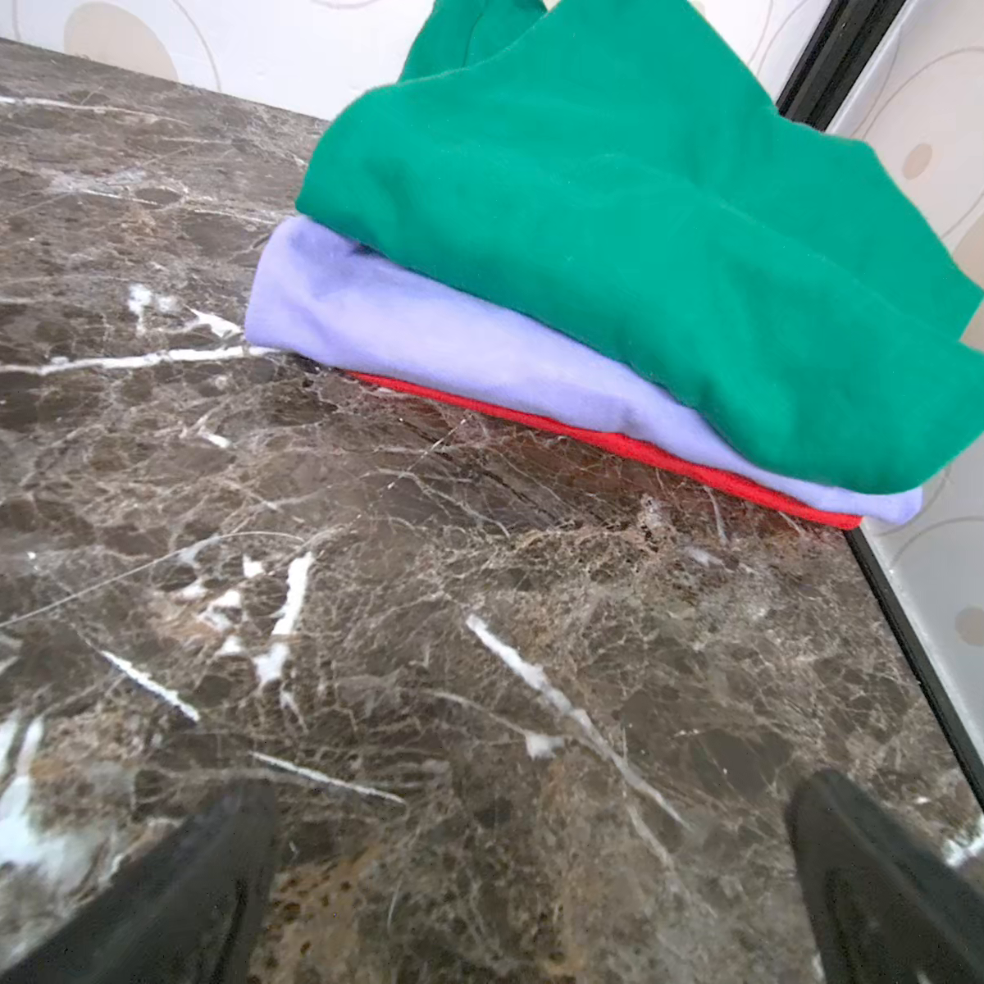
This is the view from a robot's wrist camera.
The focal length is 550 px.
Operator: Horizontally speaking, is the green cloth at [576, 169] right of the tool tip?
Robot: Yes.
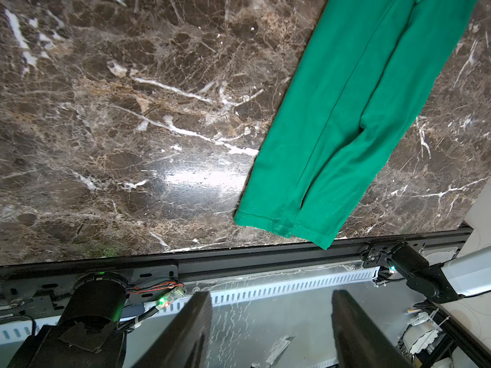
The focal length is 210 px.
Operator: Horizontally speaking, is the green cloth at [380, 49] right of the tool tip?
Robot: Yes.
